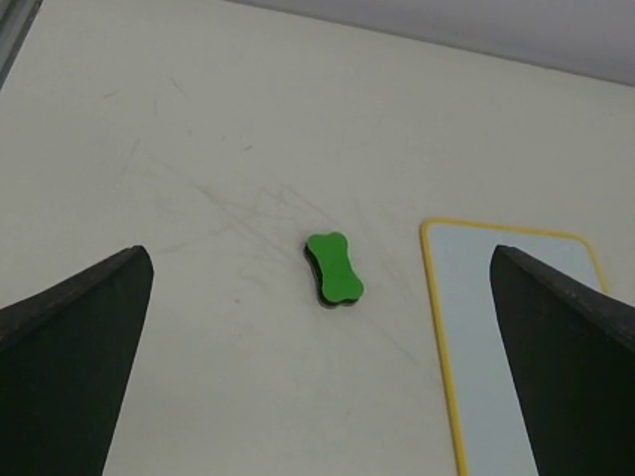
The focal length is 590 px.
Question: How far ahead along the tool axis is the whiteboard at (472, 390) from the TCP (mm)? Return JSON.
Answer: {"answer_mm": 111}

Question: How much do the fingers need to go left or right to get in line with the whiteboard at (472, 390) (mm)? Return JSON. Count left as positive.
Answer: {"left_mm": -133}

Question: Estimate the distance between the fingertips and the eraser at (335, 269). Use mm. Return JSON.
Answer: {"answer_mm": 405}

